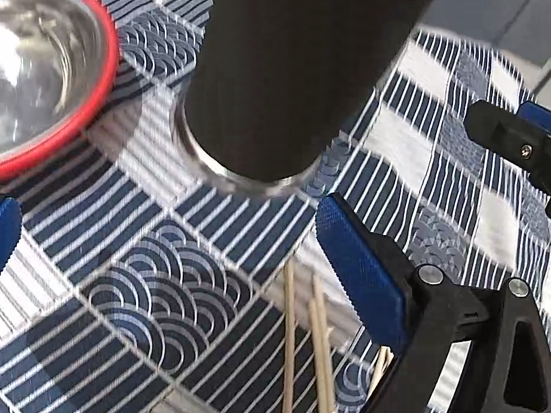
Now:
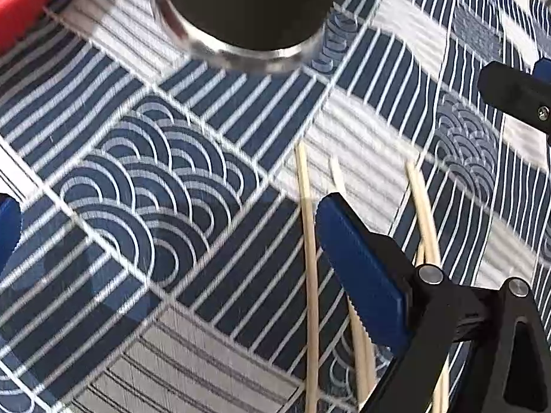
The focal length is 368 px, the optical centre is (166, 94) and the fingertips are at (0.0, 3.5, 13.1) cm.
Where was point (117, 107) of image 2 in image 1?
[139, 227]
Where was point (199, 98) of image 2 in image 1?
[208, 222]
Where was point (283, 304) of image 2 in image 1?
[265, 388]
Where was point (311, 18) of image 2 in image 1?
[310, 155]
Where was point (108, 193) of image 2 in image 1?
[128, 299]
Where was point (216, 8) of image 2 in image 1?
[231, 141]
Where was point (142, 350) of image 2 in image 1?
out of view
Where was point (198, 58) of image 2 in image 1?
[209, 183]
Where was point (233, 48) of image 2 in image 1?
[241, 178]
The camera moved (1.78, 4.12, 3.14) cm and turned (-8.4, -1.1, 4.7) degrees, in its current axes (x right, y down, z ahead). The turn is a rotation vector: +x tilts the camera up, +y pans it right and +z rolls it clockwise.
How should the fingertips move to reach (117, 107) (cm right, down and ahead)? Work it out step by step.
Same point in image 1: (139, 227)
Lens distortion: too large to triangulate
Estimated depth ≈ 18.4 cm
Right of the camera = (x - centre x) * depth / focal length = (117 - 166) * 18.4 / 368 = -2.4 cm
Down from the camera = (y - centre y) * depth / focal length = (107 - 94) * 18.4 / 368 = 0.7 cm
From the fingertips = (right, down, depth) - fingertips = (-2.4, 0.7, 18.4) - (0.0, 3.5, 13.1) = (-2.4, -2.8, 5.3) cm
Between the fingers? no
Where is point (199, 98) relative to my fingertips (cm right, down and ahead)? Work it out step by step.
Same point in image 1: (208, 222)
Lens distortion: too large to triangulate
Estimated depth ≈ 19.2 cm
Right of the camera = (x - centre x) * depth / focal length = (199 - 166) * 19.2 / 368 = 1.7 cm
Down from the camera = (y - centre y) * depth / focal length = (98 - 94) * 19.2 / 368 = 0.2 cm
From the fingertips = (right, down, depth) - fingertips = (1.7, 0.2, 19.2) - (0.0, 3.5, 13.1) = (1.7, -3.3, 6.1) cm
Between the fingers? no
